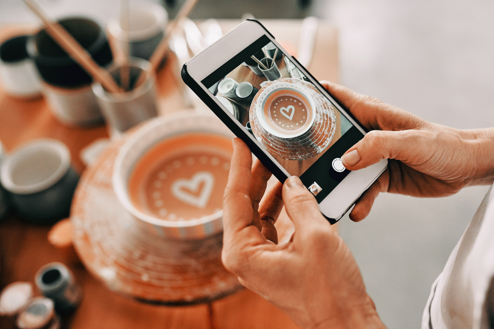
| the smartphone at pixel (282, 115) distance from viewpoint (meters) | 0.314 |
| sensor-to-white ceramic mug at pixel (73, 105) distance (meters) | 0.488 |
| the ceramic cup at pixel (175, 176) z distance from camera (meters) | 0.400 |
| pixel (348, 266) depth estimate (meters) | 0.284 |
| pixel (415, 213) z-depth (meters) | 0.471 |
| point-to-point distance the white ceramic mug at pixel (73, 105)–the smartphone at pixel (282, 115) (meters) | 0.277 |
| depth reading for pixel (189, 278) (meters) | 0.367 |
